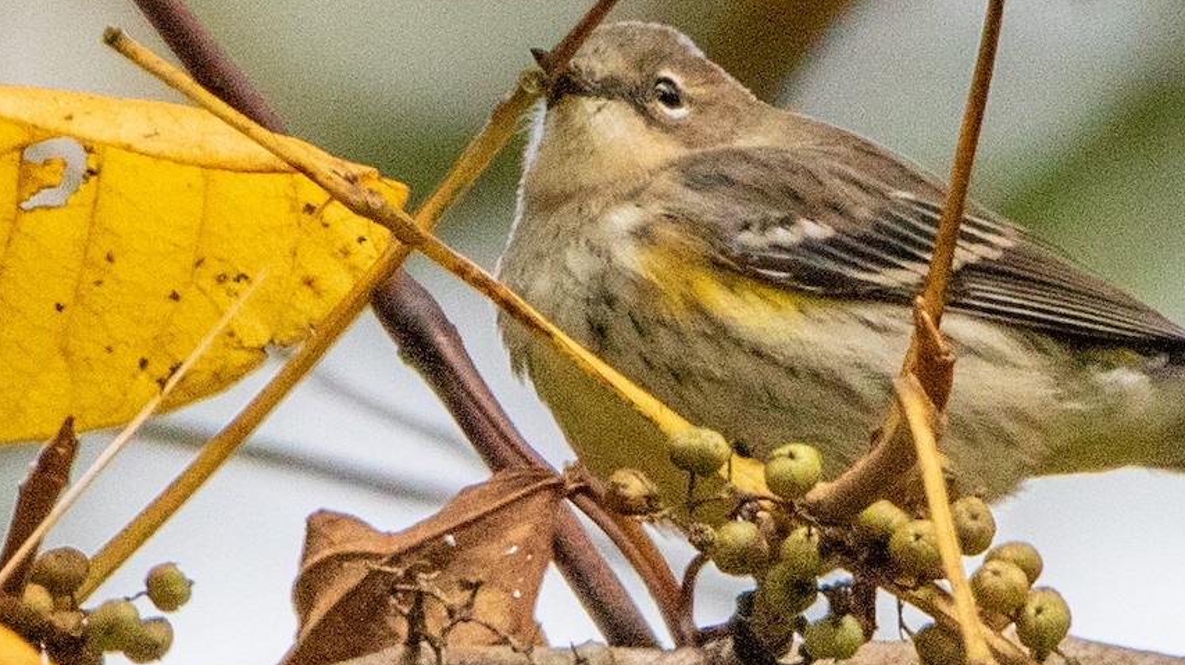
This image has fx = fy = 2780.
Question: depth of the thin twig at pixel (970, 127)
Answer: The thin twig at pixel (970, 127) sits about 0.298 metres away.

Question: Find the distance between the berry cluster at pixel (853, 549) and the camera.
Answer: Maybe 0.330 metres.

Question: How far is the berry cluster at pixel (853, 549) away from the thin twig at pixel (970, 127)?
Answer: roughly 0.059 metres

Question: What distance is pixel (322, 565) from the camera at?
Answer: Looks like 0.369 metres.

